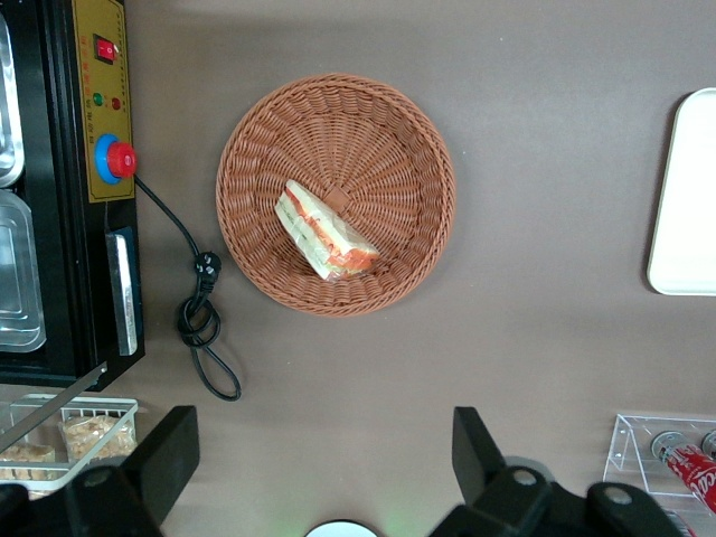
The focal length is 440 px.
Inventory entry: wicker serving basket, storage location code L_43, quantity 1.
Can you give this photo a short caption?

Wrapped sandwich in a wicker basket

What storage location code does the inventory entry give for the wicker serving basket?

The storage location code is L_43.

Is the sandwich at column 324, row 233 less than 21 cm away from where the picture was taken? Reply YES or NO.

NO

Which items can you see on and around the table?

I can see a wicker basket holding a wrapped sandwich, a black machine with a yellow control panel, a coiled black cable, a white tray, a white basket with wrapped food, and red cans in a clear holder.

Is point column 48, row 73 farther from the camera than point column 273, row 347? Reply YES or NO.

NO

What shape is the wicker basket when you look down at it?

The wicker basket is round.

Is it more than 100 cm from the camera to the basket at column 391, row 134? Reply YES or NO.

NO

